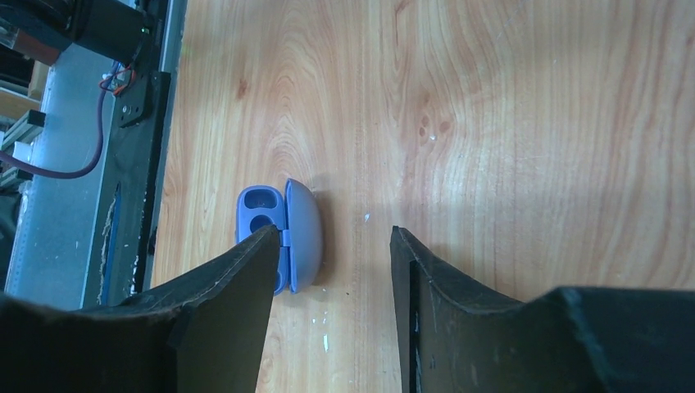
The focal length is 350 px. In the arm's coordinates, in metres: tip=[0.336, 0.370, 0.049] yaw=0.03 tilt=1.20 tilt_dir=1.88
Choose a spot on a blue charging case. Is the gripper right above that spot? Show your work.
Blue charging case: pixel (264, 209)
Where the gripper would land: (374, 243)
Error right in the image ≈ -0.059 m
Error up in the image ≈ 0.022 m
Image right, in the arm's axes = (cos(yaw), sin(yaw)) = (cos(0.03), sin(0.03)) = (1.000, 0.030)
Image up, in the arm's axes = (-sin(yaw), cos(yaw)) = (-0.030, 1.000)
Move = error right × image right + error up × image up = -0.059 × (1.000, 0.030) + 0.022 × (-0.030, 1.000) = (-0.060, 0.020) m
Goal = tip + move = (0.336, 0.370) + (-0.060, 0.020) = (0.276, 0.390) m
Distance to move = √((-0.060)² + 0.020²) = 0.063 m
Lined up (within 0.02 m)? 0.063 ≥ 0.02, so no
